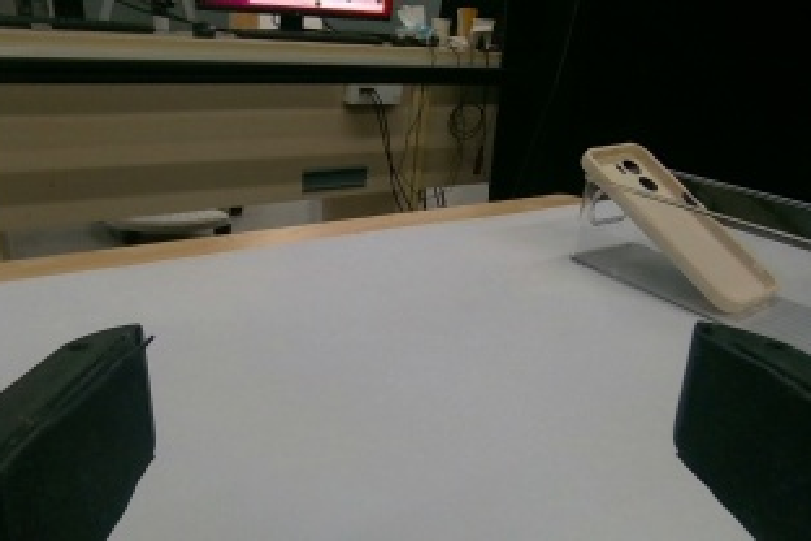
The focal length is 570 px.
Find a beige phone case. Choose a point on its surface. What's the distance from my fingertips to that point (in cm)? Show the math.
Where the fingertips would meet: pixel (399, 349), depth ≈ 11.4 cm
Beige phone case: pixel (729, 274), depth ≈ 42.5 cm
Forward = object depth - fingertip depth = 42.5 - 11.4 = 31.1 cm
Right of the fingertips ≈ 27.7 cm
Down from the fingertips ≈ -3.6 cm
Distance = sqrt(forward^2 + right^2 + down^2) = sqrt(31.1^2 + 27.7^2 + (-3.6)^2) = 41.8 cm
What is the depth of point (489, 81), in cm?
148.1
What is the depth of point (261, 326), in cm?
35.4
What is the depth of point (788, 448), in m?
0.074
